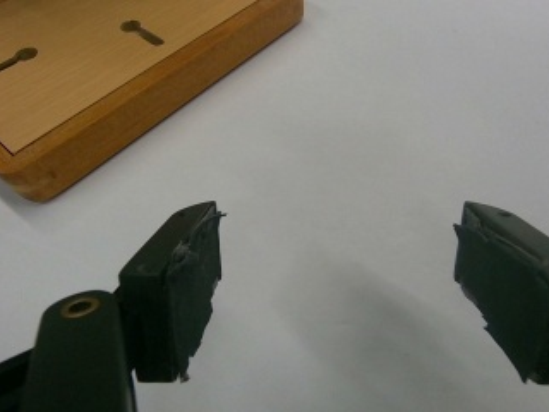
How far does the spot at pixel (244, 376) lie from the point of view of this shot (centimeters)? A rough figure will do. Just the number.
12

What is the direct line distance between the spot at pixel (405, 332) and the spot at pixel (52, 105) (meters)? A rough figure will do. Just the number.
0.16

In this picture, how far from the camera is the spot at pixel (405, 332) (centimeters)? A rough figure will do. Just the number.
12

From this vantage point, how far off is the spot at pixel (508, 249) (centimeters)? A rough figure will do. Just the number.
7

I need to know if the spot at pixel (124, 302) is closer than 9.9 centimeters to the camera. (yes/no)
yes

